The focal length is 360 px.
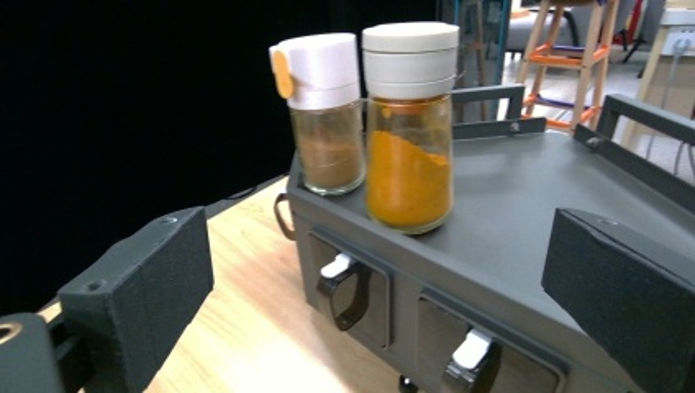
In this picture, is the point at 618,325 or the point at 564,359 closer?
the point at 618,325

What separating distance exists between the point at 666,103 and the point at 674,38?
23.2 centimetres

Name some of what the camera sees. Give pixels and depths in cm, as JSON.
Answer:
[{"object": "orange spice jar", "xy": [407, 123], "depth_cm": 22.1}]

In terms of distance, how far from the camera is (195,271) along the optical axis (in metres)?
0.09

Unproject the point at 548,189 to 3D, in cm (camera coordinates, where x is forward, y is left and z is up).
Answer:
(29.9, -17.1, 0.7)

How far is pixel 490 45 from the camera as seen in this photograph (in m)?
2.10

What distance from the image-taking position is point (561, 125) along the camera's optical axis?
1.68 meters

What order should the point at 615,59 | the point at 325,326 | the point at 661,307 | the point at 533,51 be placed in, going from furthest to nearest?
the point at 615,59 > the point at 533,51 > the point at 325,326 > the point at 661,307

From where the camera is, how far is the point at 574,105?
5.524 ft

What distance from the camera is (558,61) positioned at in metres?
1.62

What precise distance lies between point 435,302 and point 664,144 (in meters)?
1.90

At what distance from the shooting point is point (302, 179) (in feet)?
0.99

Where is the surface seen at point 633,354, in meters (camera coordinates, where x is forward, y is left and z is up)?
(0.071, -0.057, -0.031)

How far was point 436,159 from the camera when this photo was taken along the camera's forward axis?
0.763ft

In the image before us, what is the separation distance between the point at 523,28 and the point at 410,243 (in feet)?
10.98

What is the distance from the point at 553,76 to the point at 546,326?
3.60 metres

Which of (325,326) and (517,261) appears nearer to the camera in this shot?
(517,261)

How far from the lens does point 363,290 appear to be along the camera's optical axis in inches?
9.70
